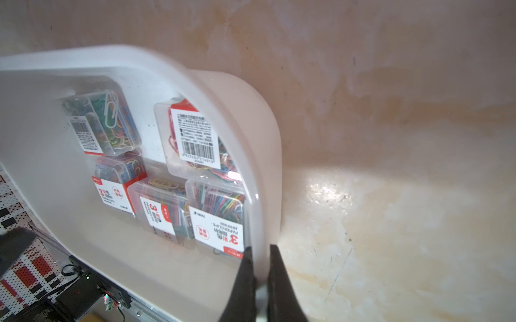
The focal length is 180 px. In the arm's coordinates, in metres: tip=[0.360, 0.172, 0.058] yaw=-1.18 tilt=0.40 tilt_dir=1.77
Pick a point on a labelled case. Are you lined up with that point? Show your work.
Labelled case: pixel (97, 112)
Going straight down, the gripper lands at: (286, 205)
Error right in the image ≈ -0.162 m
Error up in the image ≈ 0.057 m
Image right, in the arm's axes = (cos(yaw), sin(yaw)) = (cos(-1.18), sin(-1.18)) = (0.381, -0.925)
Image up, in the arm's axes = (-sin(yaw), cos(yaw)) = (0.925, 0.381)
Move = error right × image right + error up × image up = -0.162 × (0.381, -0.925) + 0.057 × (0.925, 0.381) = (-0.009, 0.172) m
Target = tip + move = (0.360, 0.172) + (-0.009, 0.172) = (0.351, 0.344) m
Length of the move = √((-0.009)² + 0.172²) = 0.172 m
Lined up (within 0.02 m)? 0.172 ≥ 0.02, so no
